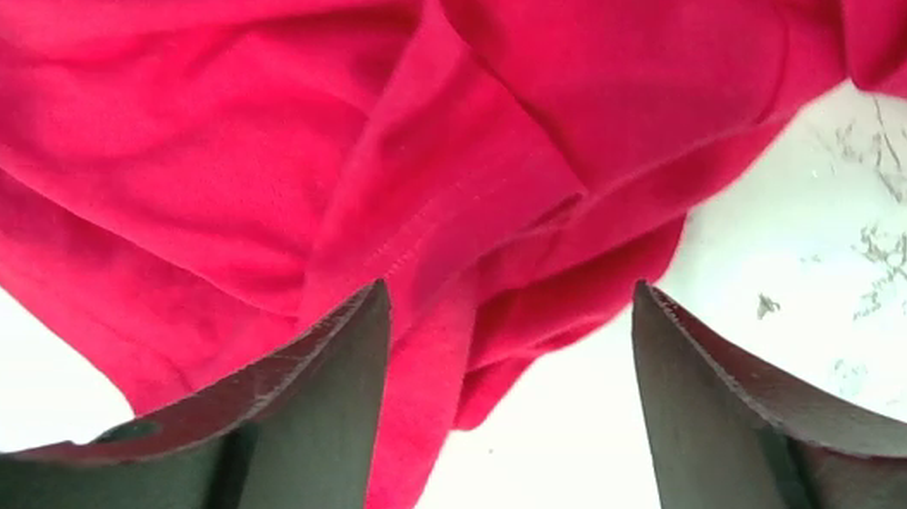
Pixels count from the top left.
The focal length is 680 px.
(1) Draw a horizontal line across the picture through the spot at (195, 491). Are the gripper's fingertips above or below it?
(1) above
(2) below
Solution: (1) above
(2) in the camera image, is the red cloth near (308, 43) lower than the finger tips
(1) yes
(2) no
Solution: (2) no
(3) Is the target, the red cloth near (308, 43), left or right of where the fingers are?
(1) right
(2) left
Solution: (2) left
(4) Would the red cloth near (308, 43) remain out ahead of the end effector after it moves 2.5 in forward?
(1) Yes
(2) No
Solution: (1) Yes
